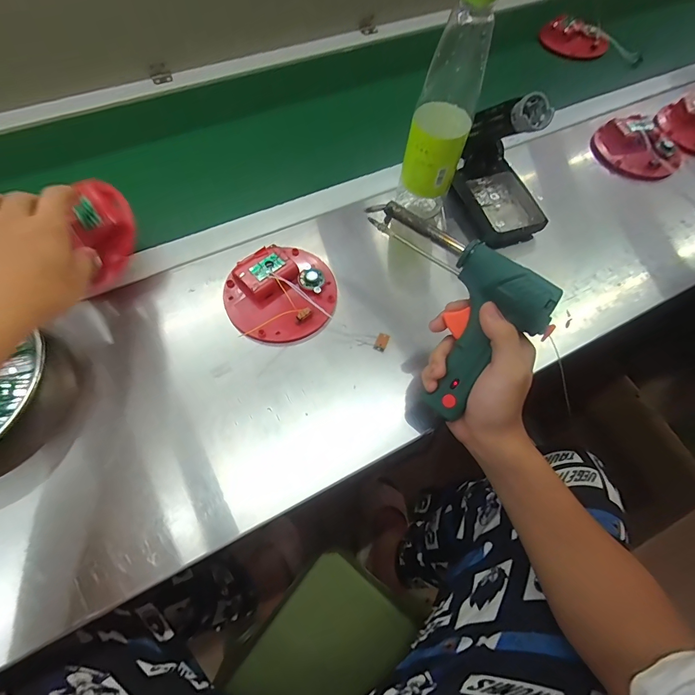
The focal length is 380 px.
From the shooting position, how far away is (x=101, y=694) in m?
0.354

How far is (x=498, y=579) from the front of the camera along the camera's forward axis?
16.08 inches

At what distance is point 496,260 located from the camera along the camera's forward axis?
1.033 ft

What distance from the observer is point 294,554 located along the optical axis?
79.0cm

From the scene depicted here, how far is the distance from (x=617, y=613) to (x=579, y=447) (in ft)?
2.226

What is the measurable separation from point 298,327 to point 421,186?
0.723 feet

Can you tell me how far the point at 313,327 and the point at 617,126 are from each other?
0.586 metres

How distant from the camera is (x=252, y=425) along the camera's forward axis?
1.172 feet

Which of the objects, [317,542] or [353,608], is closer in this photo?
[353,608]

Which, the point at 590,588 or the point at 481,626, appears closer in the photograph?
the point at 590,588

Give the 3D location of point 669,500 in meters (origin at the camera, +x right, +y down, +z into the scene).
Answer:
(0.709, 0.337, 0.827)

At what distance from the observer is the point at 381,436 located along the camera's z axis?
1.202 ft

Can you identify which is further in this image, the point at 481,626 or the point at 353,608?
the point at 353,608

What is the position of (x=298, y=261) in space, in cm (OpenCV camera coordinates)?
(-5.8, -10.0, 43.9)

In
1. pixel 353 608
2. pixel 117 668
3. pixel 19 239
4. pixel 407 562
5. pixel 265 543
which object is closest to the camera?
pixel 19 239

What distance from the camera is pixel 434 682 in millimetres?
384

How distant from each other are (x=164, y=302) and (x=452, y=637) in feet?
1.571

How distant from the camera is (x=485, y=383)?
304 mm

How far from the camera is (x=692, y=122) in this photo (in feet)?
1.943

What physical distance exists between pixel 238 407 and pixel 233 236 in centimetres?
22.7

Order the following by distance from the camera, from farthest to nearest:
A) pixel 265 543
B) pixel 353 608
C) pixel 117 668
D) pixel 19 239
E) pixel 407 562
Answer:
pixel 265 543 > pixel 407 562 > pixel 353 608 > pixel 117 668 > pixel 19 239

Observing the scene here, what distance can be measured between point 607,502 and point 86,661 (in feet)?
1.859

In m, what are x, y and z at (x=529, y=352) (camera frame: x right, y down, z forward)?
(0.157, 0.004, 0.322)
